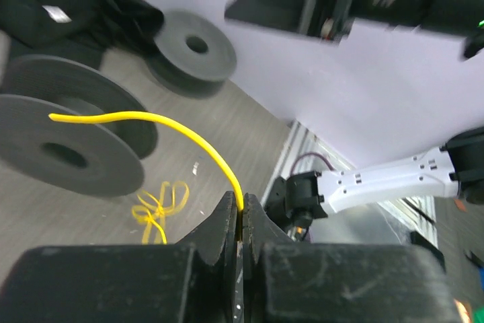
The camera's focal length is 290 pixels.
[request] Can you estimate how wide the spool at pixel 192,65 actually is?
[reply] 17.7 cm
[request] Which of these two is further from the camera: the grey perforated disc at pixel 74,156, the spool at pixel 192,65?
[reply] the spool
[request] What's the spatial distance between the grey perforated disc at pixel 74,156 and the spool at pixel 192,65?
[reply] 31.9 cm
